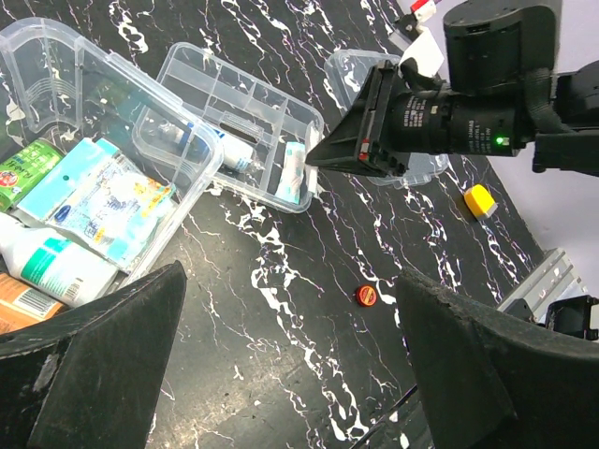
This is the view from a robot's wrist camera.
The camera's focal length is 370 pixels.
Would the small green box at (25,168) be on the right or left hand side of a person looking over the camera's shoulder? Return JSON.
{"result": "left"}
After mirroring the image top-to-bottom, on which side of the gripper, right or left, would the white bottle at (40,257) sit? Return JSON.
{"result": "left"}
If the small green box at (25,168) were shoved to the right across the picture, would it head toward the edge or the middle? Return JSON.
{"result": "the middle"}
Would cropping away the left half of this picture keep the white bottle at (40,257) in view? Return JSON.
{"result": "no"}
